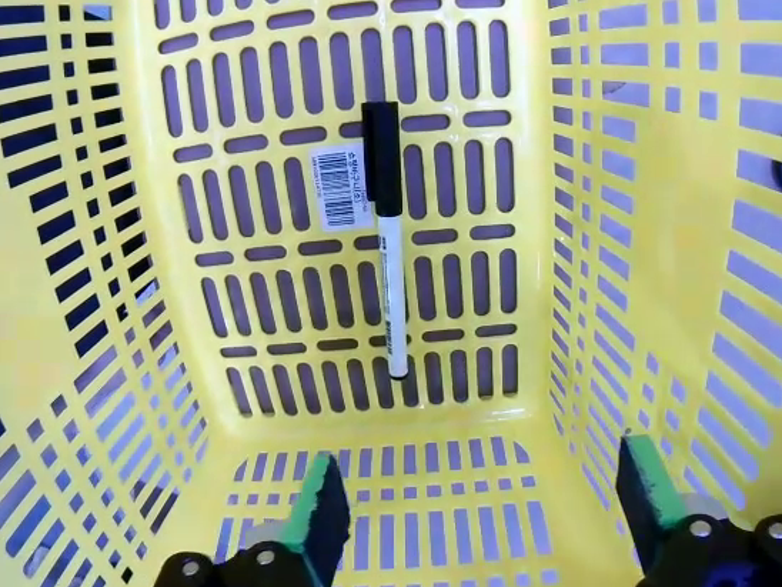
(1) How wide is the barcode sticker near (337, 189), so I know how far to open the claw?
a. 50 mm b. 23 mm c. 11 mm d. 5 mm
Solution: b
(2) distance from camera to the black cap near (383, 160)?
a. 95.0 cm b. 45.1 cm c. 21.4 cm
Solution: c
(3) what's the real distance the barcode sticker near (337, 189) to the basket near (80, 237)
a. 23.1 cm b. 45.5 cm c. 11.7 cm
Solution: c
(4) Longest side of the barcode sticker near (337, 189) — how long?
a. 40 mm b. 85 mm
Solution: a
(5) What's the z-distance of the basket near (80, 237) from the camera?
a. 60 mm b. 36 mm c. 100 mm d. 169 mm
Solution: d
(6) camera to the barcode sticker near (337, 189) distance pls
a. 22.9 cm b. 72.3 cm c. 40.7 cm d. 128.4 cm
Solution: a
